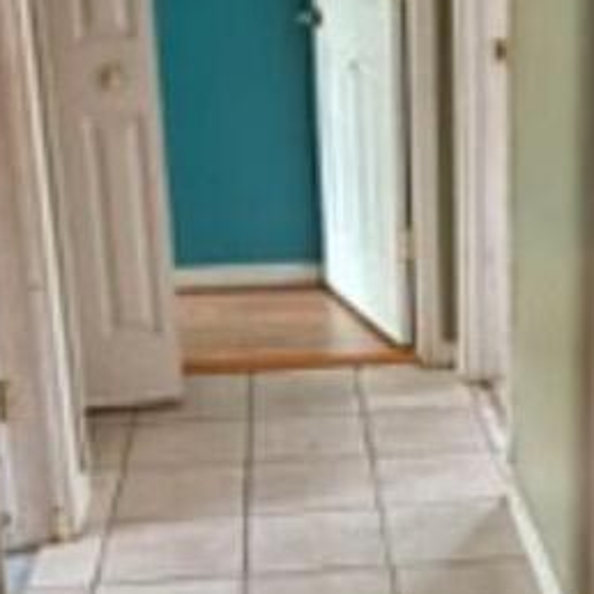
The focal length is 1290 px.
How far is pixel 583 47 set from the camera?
206 cm

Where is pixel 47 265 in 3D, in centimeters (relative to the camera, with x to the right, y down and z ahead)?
(-52, -7, 278)

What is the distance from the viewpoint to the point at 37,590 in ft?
9.12

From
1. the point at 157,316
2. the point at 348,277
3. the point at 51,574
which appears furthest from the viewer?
the point at 348,277

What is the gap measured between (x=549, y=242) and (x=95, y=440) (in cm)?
148

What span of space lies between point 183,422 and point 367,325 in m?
0.84

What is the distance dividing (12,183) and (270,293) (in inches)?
74.7

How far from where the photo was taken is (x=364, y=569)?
275cm

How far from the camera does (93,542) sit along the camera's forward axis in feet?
9.67

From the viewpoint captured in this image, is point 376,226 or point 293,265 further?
point 293,265

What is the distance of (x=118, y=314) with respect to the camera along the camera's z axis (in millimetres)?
3486

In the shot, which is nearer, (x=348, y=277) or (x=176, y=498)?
(x=176, y=498)

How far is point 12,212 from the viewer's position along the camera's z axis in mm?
2692

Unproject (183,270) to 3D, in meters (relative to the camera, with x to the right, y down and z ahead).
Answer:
(-0.40, -0.10, 4.59)

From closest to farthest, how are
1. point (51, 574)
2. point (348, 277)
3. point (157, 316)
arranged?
point (51, 574) → point (157, 316) → point (348, 277)

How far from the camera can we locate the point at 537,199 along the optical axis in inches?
99.1

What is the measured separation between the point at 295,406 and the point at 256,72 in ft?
4.27

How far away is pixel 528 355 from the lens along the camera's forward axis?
272cm

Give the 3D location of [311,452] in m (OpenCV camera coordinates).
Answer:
(0.04, 0.39, 3.28)

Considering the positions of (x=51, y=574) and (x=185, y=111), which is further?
(x=185, y=111)

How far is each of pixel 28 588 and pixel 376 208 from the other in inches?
60.5

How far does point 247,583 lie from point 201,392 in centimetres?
100

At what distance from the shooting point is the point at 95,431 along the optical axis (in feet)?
11.4
